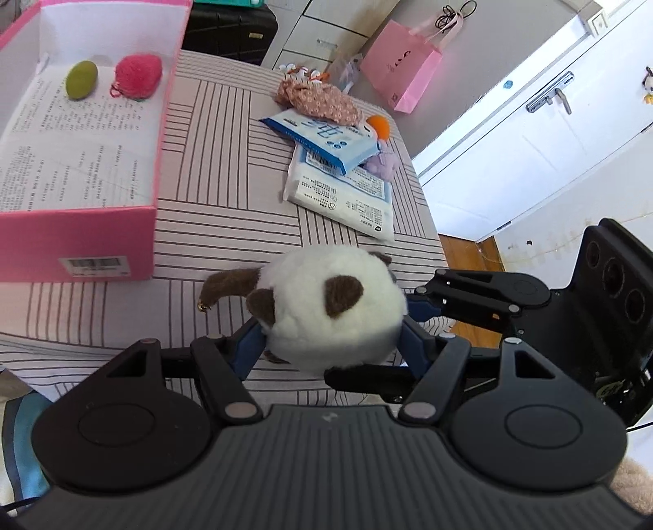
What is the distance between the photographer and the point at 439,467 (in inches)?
1.58

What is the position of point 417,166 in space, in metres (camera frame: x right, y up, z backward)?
(0.307, 0.298, -0.999)

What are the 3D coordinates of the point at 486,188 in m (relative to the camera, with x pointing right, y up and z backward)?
(0.681, 0.276, -1.175)

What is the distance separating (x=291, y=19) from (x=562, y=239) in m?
1.67

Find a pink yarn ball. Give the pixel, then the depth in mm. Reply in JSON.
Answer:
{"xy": [138, 76], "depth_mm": 243}

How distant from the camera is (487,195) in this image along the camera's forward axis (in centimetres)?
123.0

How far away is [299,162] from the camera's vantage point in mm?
320

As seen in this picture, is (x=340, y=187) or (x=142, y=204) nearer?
(x=142, y=204)

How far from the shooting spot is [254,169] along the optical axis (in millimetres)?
311

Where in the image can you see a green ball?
(82, 80)

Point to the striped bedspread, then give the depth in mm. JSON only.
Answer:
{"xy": [228, 228], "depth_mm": 268}

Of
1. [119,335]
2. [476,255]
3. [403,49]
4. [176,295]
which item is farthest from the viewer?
[476,255]

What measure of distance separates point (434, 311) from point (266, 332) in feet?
0.36

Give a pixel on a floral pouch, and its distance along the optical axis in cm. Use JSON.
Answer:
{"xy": [318, 98], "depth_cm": 33.8}

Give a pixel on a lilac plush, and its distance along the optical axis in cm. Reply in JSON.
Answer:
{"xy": [381, 162], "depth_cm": 38.6}

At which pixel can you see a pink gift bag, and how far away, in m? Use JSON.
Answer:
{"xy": [402, 67], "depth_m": 0.875}

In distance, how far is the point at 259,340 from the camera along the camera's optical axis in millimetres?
129

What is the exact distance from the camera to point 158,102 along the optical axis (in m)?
0.28

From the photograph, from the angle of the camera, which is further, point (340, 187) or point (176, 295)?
point (340, 187)

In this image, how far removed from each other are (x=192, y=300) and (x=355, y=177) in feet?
0.76

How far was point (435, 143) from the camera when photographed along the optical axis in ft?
2.95

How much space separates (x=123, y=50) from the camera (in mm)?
240

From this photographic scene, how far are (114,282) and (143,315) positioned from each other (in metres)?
0.04
